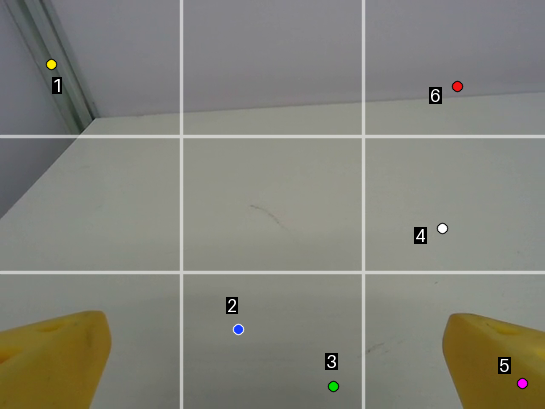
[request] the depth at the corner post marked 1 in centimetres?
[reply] 40.4
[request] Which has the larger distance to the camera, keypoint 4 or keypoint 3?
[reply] keypoint 4
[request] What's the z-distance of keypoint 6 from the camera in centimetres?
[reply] 44.5
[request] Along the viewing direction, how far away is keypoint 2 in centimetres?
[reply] 19.4
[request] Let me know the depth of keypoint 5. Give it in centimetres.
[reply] 6.5
